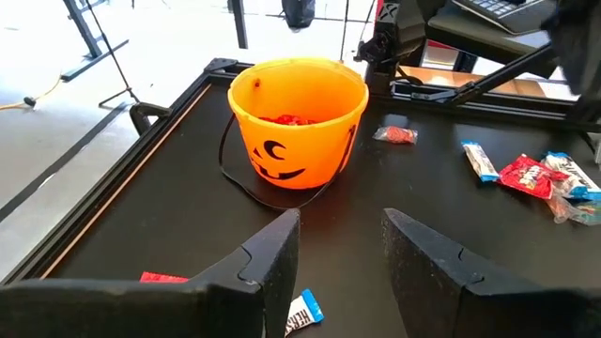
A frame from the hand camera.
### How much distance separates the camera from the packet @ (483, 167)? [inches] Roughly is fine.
18 inches.

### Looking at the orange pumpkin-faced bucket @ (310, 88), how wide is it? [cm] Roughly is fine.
14 centimetres.

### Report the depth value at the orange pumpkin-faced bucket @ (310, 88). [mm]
467 millimetres.

